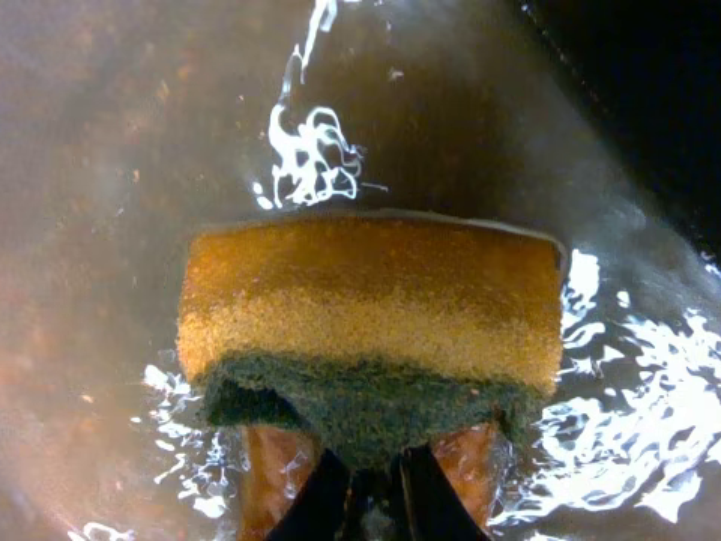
The surface at column 386, row 316 sits 0.068 m from the camera.
The range from the camera to the surface at column 588, row 308 is 0.081 m.
The surface at column 105, row 241 and the surface at column 193, row 59 are 0.036 m apart.
The surface at column 544, row 78 is at a depth of 0.071 m.
